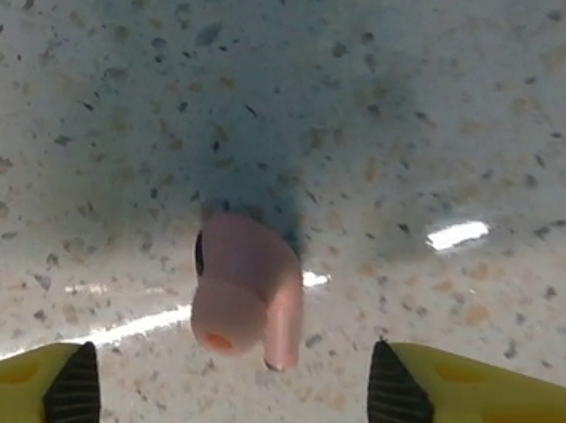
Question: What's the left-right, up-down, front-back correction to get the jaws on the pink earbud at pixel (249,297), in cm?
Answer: I'd say 0.3 cm to the right, 0.8 cm up and 0.8 cm forward.

